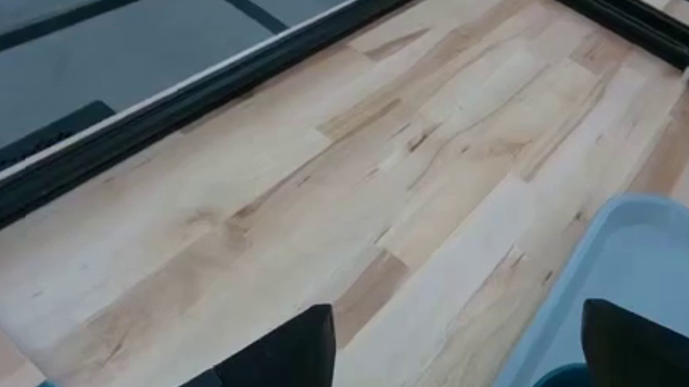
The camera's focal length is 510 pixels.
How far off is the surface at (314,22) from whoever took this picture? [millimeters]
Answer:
Roughly 572mm.
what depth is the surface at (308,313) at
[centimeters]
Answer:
Roughly 9.9cm.
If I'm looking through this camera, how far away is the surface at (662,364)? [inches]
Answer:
Roughly 2.7in.
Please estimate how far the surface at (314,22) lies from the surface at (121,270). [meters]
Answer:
Roughly 0.330m.
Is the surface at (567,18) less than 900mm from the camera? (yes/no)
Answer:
Yes.
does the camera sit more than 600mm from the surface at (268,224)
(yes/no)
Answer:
No.
